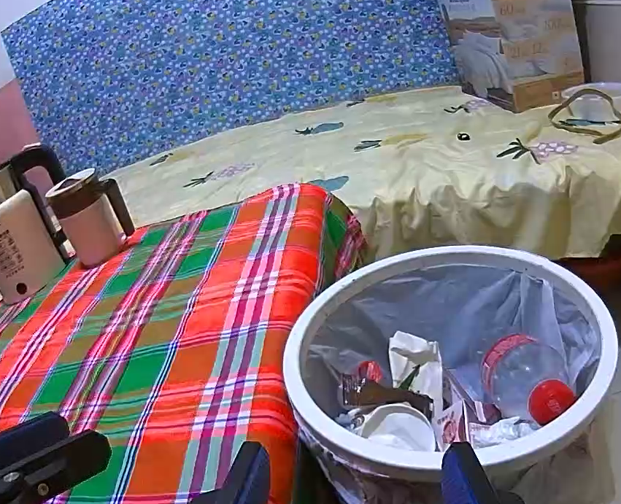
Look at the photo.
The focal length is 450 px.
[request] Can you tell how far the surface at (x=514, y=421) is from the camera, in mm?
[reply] 264 mm
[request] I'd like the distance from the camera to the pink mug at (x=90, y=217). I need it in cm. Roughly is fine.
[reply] 61 cm
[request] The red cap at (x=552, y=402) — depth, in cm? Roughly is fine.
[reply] 23 cm
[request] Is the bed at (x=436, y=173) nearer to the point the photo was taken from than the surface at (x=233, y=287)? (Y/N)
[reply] N
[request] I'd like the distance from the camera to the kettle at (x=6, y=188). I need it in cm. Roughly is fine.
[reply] 60 cm
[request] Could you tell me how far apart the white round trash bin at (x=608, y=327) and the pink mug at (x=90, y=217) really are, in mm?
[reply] 641 mm
